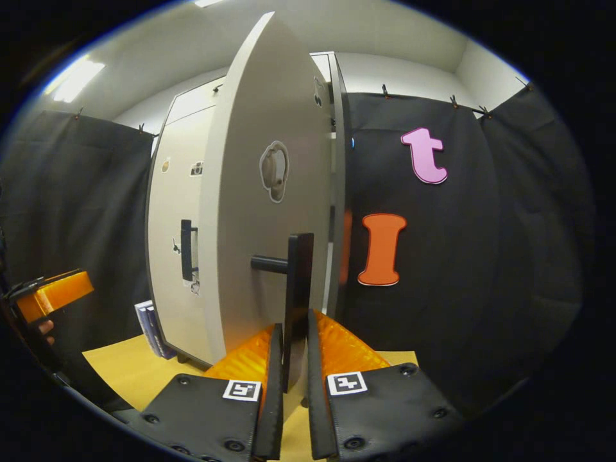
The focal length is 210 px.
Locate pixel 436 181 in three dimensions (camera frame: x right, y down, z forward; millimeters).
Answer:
(447, -192, 593)

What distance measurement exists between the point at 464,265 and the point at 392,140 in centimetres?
55.9

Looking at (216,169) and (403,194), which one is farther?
(403,194)

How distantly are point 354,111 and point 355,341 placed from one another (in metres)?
0.817

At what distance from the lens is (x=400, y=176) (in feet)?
2.044

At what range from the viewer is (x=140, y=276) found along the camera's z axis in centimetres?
74.0

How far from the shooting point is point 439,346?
0.565 metres

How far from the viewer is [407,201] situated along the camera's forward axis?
2.037 feet

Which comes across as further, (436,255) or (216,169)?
(436,255)

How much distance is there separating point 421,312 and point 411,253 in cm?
25.1

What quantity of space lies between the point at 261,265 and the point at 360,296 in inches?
23.75

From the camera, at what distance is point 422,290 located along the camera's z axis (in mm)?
607

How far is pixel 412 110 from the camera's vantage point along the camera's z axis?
0.603 meters

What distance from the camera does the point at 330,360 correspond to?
0.083 m

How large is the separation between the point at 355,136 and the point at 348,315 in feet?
2.341

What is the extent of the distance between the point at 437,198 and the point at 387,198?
186mm

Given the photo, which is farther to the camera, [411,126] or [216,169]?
[411,126]

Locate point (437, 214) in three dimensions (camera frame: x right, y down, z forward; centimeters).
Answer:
(43.9, -6.5, 59.7)

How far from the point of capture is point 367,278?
65.0 centimetres

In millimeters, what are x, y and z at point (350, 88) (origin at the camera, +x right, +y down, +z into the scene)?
(202, -694, 671)

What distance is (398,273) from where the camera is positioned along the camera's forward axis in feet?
2.062
